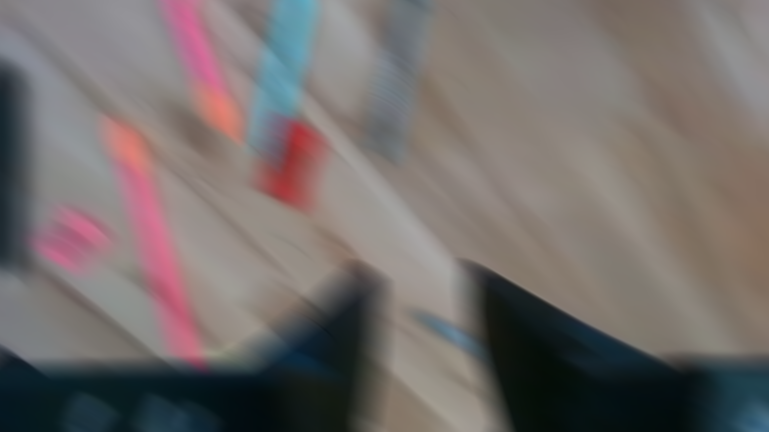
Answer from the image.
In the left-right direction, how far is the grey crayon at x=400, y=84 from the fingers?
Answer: Left 0.6 centimeters.
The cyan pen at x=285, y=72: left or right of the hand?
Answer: Left.
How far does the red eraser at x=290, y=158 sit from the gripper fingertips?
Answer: About 13.8 centimeters.
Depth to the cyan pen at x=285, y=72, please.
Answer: About 20.1 centimeters.
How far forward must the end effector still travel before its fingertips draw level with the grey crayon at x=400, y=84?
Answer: About 11.5 centimeters.
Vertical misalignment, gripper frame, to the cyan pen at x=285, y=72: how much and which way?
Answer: Up 5.5 centimeters.
